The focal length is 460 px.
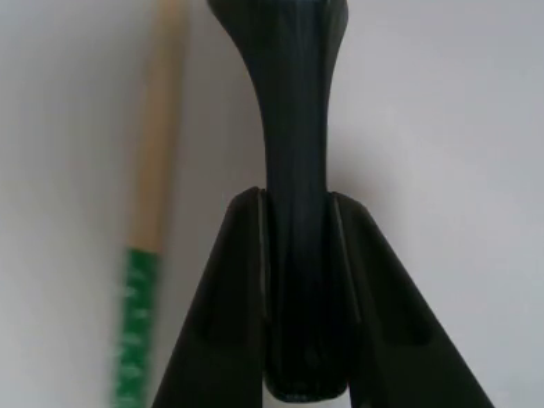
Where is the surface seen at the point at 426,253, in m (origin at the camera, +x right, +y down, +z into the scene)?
(0.070, 0.022, 0.206)

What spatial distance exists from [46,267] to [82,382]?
0.176 ft

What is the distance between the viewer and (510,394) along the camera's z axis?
0.191 m

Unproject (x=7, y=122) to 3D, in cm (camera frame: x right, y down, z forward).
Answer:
(-12.1, -3.7, 20.4)

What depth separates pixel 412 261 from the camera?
205 millimetres

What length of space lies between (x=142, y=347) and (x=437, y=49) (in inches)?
7.45

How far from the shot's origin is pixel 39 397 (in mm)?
191

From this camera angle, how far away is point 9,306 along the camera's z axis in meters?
0.196

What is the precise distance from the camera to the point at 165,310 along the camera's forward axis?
194 mm

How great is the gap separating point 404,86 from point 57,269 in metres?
0.181

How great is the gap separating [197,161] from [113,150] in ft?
0.129

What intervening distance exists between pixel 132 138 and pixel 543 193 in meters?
0.191

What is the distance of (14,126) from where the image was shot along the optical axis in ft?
0.670

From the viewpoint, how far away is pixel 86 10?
20.8 cm

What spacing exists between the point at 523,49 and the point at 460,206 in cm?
7.9

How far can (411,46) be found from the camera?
0.702ft

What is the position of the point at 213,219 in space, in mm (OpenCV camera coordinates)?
(-27, 7, 205)

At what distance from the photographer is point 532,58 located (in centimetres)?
21.5
